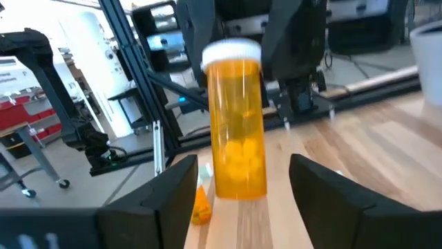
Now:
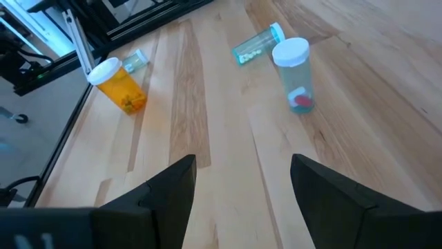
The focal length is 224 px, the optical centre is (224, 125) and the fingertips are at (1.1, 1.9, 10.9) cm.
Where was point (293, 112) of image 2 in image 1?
out of view
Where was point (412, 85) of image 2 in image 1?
out of view
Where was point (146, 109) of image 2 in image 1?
[210, 225]
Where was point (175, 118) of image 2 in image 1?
[241, 242]
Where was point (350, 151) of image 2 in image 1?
out of view
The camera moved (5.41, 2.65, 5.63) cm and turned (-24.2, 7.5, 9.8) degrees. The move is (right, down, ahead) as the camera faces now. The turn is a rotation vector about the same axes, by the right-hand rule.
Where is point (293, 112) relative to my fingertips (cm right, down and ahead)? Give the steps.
In image 1: out of view, so can't triangulate
Estimated depth ≈ 20.5 cm
Right of the camera = (x − centre x) × depth ÷ focal length = (293 − 224) × 20.5 ÷ 224 = 6.3 cm
Down from the camera = (y − centre y) × depth ÷ focal length = (112 − 125) × 20.5 ÷ 224 = -1.2 cm
Offset = (right, down, depth) − fingertips = (6.3, -1.2, 20.5) − (1.1, 1.9, 10.9) = (5.2, -3.1, 9.6) cm
Between the fingers? no
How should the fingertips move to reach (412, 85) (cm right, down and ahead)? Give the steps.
In image 1: out of view, so can't triangulate
Estimated depth ≈ 17.6 cm
Right of the camera ≈ 15.0 cm
Down from the camera ≈ -3.2 cm
Offset = (right, down, depth) − fingertips = (15.0, -3.2, 17.6) − (1.1, 1.9, 10.9) = (13.9, -5.1, 6.7) cm
Between the fingers? no
